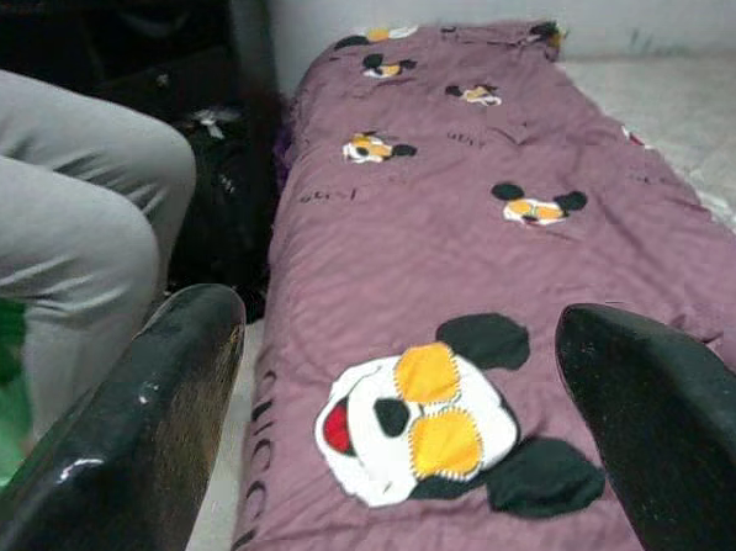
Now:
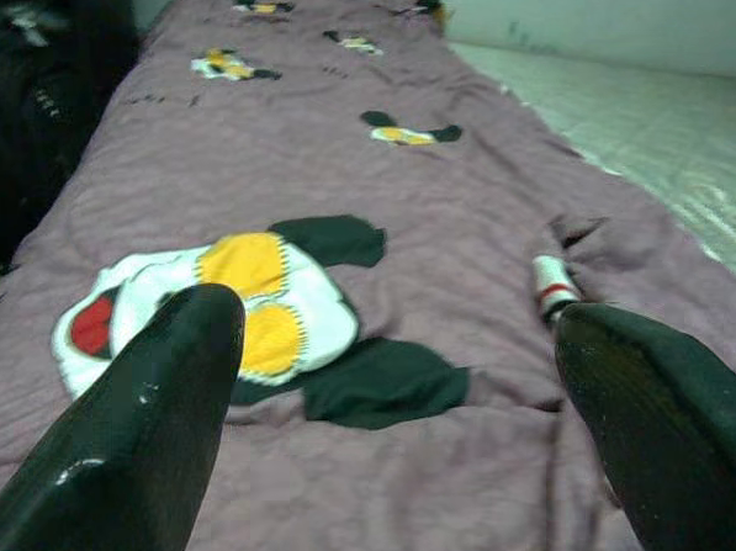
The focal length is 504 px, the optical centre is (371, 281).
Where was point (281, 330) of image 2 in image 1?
[463, 433]
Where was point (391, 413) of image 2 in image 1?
[550, 507]
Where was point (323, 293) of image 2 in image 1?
[488, 398]
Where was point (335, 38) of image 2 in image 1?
[457, 93]
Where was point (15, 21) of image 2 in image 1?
[202, 122]
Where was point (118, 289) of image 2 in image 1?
[347, 398]
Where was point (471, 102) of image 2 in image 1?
[593, 157]
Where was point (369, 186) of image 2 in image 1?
[508, 278]
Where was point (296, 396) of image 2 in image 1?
[483, 491]
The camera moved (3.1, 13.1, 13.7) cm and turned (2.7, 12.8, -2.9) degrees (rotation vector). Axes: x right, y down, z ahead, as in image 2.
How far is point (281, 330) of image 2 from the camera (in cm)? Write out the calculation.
Match in image 1: (463, 433)
Lens distortion: small
Corrected for the turn = (463, 433) rotated by (-2.7, -12.8, 2.9) degrees = (342, 459)
Disparity in y = 459 - 330 = 129 px
Pixels from centre = 459 - 281 = 178 px
Depth = (focal length * move down - pixels from centre * move ahead) / disparity = (504 * 13.1 - 178 * 13.7) / 129 = (6602.4 - 2438.6) / 129 = 4163.8 / 129 = 32.3 cm
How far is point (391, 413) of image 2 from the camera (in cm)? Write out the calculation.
Match in image 1: (550, 507)
Lens distortion: small
Corrected for the turn = (550, 507) rotated by (-2.7, -12.8, 2.9) degrees = (422, 530)
Disparity in y = 530 - 413 = 117 px
Pixels from centre = 530 - 281 = 249 px
Depth = (focal length * move down - pixels from centre * move ahead) / disparity = (504 * 13.1 - 249 * 13.7) / 117 = (6602.4 - 3411.3) / 117 = 3191.1 / 117 = 27.3 cm
